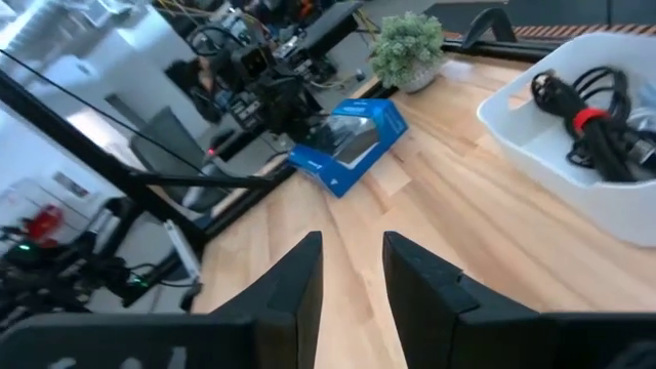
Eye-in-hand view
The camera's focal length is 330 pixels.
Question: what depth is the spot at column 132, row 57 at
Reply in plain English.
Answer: The distance from the camera to the spot at column 132, row 57 is 4451 millimeters.

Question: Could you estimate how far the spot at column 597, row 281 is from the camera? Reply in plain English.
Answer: The distance from the camera to the spot at column 597, row 281 is 260 millimeters.

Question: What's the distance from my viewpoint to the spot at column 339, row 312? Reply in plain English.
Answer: The image puts the spot at column 339, row 312 at a depth of 406 millimeters.

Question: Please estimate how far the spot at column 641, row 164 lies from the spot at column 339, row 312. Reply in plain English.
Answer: The spot at column 641, row 164 and the spot at column 339, row 312 are 320 millimeters apart.

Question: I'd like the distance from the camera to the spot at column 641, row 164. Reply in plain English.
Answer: The spot at column 641, row 164 lies at roughly 244 millimeters from the camera.

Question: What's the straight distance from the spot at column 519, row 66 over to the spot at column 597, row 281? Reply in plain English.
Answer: A straight line from the spot at column 519, row 66 to the spot at column 597, row 281 would be 391 millimeters long.

